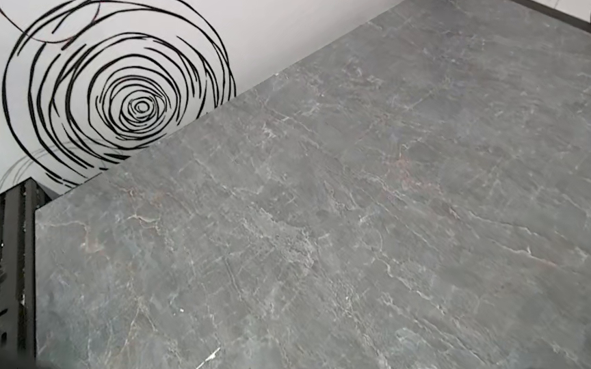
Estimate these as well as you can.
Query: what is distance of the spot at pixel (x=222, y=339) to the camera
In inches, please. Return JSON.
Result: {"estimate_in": 17}
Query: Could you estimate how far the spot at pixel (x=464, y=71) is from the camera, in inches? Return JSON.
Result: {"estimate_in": 22}
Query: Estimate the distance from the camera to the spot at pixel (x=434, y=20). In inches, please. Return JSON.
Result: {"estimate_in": 25}
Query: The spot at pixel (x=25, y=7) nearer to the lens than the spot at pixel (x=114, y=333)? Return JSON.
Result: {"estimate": false}
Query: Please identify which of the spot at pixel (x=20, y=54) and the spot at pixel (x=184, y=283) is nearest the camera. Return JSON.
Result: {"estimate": "spot at pixel (x=184, y=283)"}
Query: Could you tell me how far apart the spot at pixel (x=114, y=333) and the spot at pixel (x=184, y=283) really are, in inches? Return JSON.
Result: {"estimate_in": 3}
